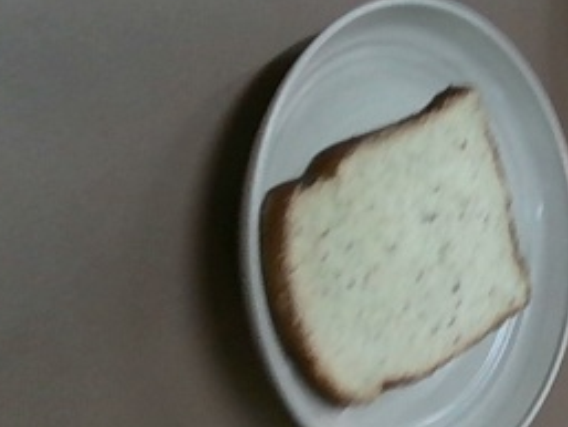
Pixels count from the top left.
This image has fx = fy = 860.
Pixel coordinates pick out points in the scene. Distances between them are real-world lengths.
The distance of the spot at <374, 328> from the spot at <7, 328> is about 13.7 cm.
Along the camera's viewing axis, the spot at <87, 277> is 28.2 cm out.
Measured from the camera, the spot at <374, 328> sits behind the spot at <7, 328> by 6.8 cm.
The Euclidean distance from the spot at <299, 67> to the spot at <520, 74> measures 13.9 cm.
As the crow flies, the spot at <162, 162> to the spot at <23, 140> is 4.9 cm.
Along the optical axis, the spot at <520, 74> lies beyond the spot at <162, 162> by 9.2 cm.
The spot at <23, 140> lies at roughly 27.1 cm from the camera.
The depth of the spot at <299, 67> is 30.4 cm.
